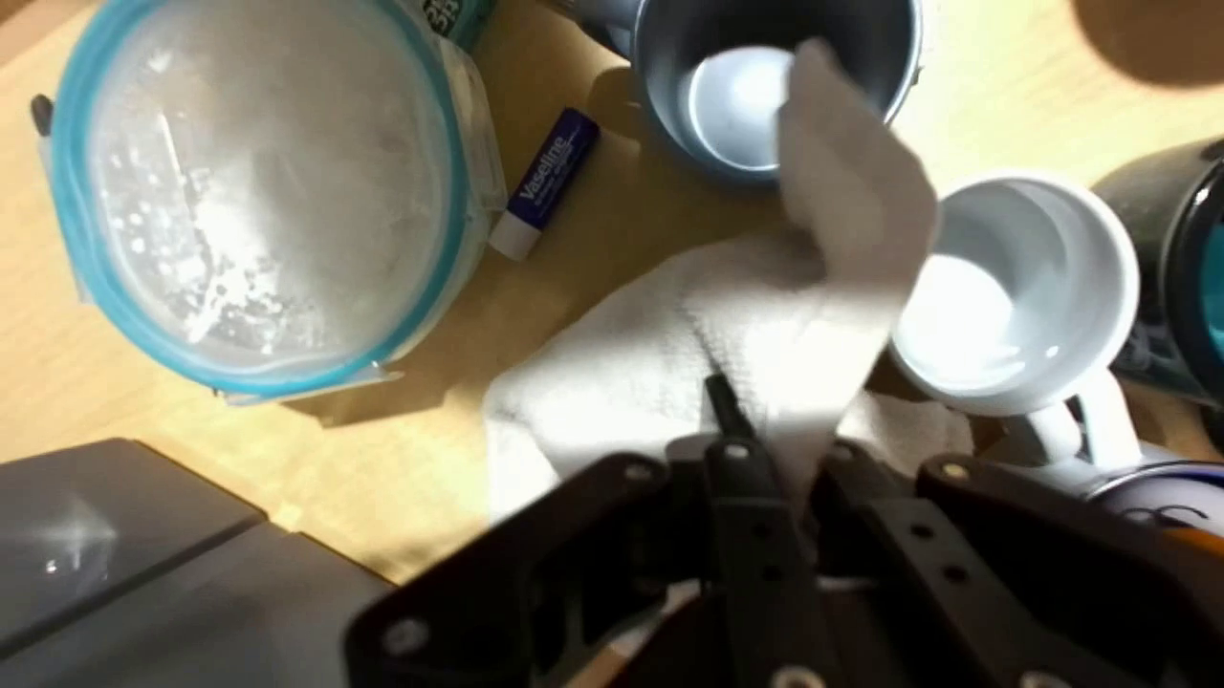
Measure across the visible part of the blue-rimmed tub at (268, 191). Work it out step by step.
Physical span ≈ 16.8 cm
Edge pixels: (60, 227), (495, 142)
Span in the image = √((495 - 60)² + (227 - 142)²) = 443 px
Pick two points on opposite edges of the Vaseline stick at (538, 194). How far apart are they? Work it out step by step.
Physical span ≈ 7.1 cm
Edge pixels: (503, 254), (586, 115)
Span in the image = √((586 - 503)² + (254 - 115)²) = 162 px
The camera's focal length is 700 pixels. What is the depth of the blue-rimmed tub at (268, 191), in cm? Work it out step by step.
Distance = focal length · physical span / span in the image = 700 · 16.8 / 443 = 26.5 cm
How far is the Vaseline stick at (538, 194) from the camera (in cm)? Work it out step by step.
Distance = focal length · physical span / span in the image = 700 · 7.1 / 162 = 30.7 cm
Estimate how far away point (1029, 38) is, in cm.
28.7
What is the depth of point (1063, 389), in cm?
22.2
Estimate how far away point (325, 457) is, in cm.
35.4
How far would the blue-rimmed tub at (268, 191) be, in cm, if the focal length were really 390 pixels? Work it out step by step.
Distance = focal length · physical span / span in the image = 390 · 16.8 / 443 = 14.8 cm
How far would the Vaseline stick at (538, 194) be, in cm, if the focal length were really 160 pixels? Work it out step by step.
Distance = focal length · physical span / span in the image = 160 · 7.1 / 162 = 7.0 cm
